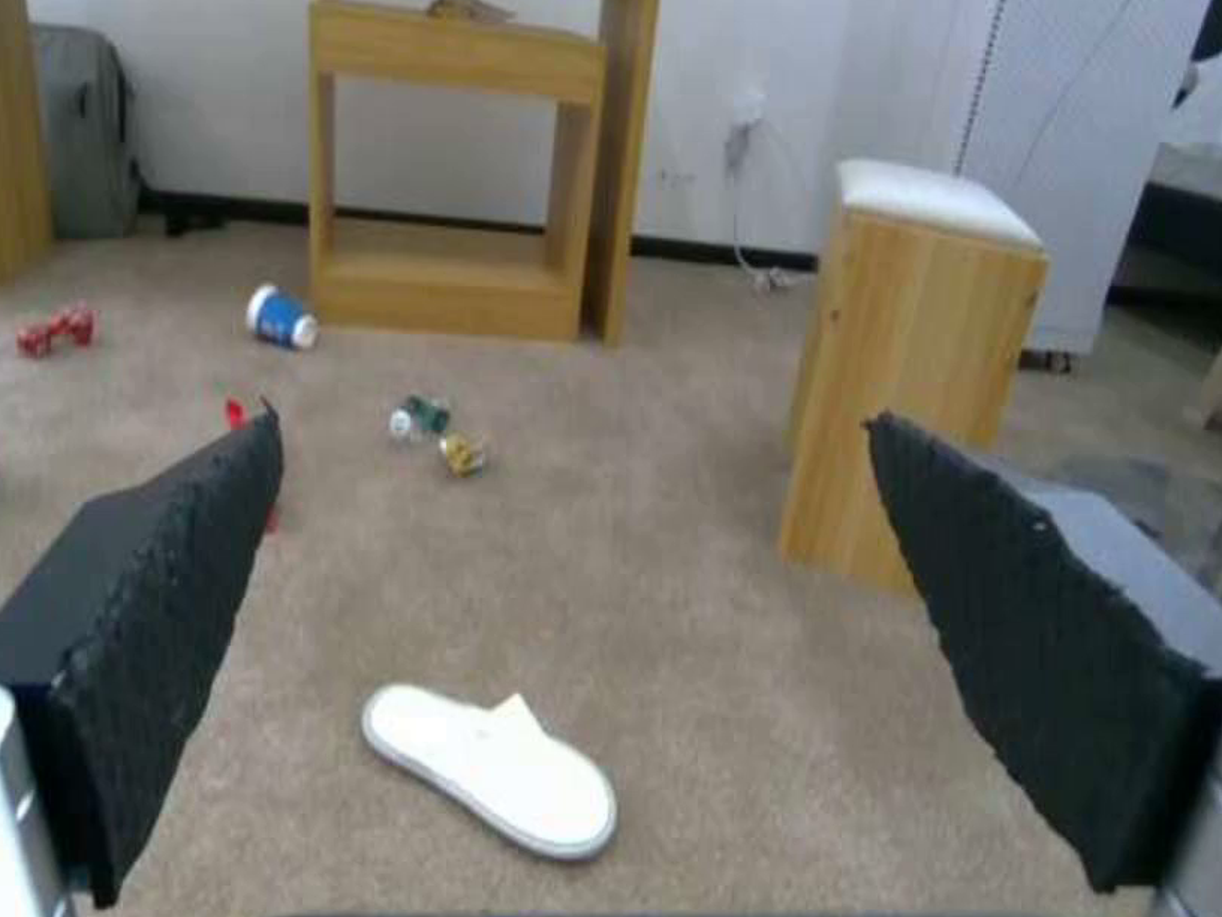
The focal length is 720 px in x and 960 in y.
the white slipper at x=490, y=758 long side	25.5cm
